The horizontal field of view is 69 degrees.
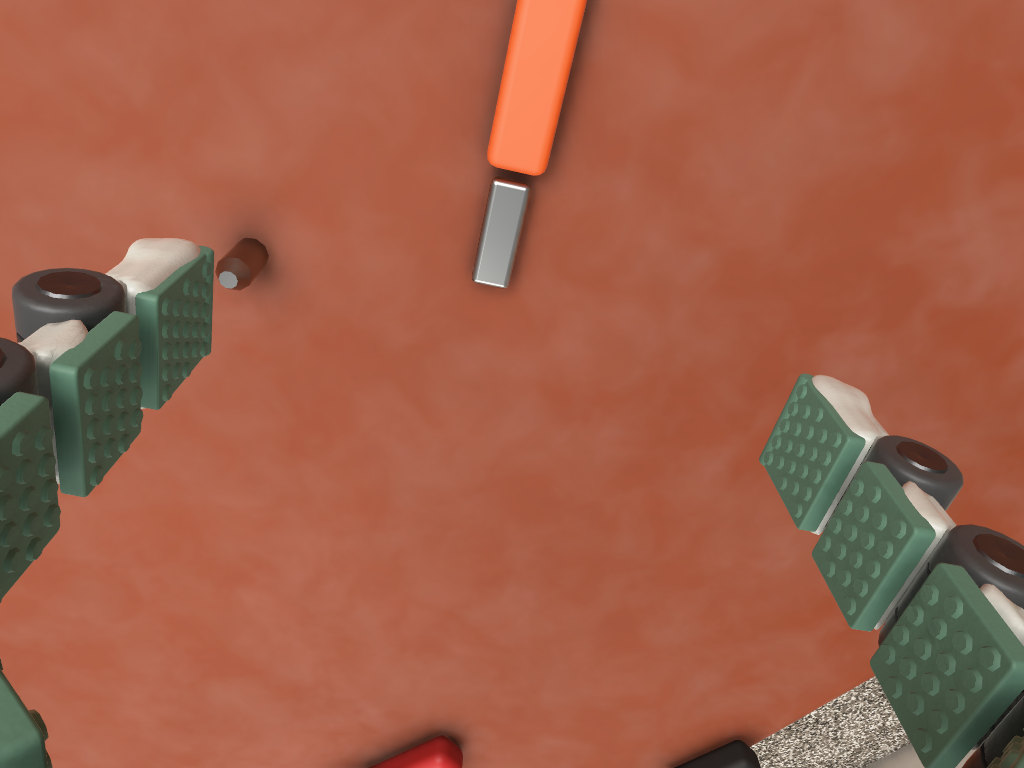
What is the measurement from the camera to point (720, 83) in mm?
305

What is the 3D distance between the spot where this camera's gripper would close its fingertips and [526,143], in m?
0.181

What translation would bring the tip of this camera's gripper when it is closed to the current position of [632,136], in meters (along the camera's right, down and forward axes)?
(0.052, -0.101, 0.166)

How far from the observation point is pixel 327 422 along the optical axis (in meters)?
0.389

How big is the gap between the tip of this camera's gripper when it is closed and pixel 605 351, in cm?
22.3

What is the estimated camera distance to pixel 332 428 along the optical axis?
39.1 centimetres

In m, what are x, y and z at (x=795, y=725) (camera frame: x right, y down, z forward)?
(0.651, 0.784, 1.699)

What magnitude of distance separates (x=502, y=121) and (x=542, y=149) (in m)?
0.020

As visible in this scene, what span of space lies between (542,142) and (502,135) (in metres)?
0.017

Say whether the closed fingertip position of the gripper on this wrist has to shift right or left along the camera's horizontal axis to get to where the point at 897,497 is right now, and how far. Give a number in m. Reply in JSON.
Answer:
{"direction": "right", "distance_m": 0.061}

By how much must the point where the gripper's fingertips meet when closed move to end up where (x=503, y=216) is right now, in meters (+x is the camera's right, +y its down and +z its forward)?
(-0.003, -0.069, 0.176)

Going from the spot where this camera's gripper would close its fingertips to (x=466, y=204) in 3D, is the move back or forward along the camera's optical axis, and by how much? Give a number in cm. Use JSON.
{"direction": "forward", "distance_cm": 18.1}

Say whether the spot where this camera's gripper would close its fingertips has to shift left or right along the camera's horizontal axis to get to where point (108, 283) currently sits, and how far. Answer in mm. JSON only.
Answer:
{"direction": "left", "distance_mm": 62}

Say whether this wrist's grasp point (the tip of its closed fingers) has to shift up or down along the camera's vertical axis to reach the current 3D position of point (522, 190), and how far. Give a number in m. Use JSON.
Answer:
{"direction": "up", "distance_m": 0.079}

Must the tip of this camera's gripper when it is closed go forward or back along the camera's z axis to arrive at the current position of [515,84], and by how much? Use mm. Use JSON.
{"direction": "forward", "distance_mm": 143}

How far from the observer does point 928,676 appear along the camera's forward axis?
10.1 cm

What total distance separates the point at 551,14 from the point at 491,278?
112 millimetres

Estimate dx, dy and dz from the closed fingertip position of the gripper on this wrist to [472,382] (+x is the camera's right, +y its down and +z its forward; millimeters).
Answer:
(-19, 4, 227)

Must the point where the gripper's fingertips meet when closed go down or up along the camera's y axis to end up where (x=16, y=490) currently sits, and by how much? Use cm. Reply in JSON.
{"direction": "down", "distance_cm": 1.7}

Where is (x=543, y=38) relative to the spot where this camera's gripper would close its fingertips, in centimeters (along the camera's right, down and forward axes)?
(1.3, -12.8, 13.5)
